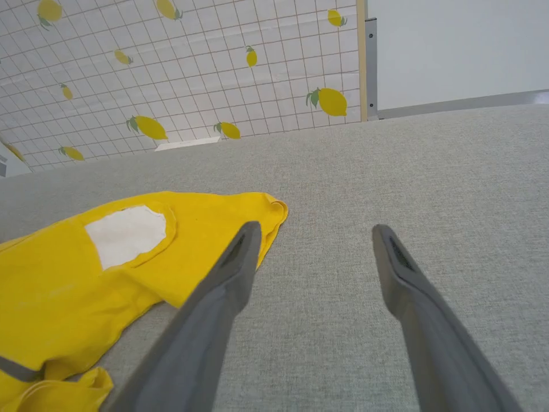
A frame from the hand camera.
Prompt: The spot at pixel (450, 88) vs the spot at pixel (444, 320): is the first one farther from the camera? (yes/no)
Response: Yes

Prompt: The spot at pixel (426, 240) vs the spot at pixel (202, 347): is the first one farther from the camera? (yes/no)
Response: Yes

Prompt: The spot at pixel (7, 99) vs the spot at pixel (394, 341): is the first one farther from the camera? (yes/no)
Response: Yes

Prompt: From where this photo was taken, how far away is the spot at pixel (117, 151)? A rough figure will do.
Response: 102 cm

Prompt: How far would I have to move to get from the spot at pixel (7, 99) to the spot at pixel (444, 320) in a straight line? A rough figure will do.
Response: 129 cm

